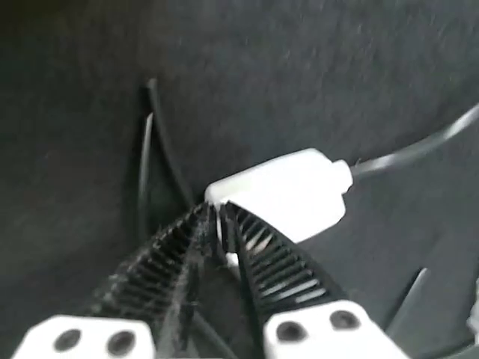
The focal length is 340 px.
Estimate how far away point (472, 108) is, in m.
0.182
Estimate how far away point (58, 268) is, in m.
0.125
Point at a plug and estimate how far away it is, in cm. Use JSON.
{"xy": [288, 191], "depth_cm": 14.2}
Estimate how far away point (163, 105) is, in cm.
12.3
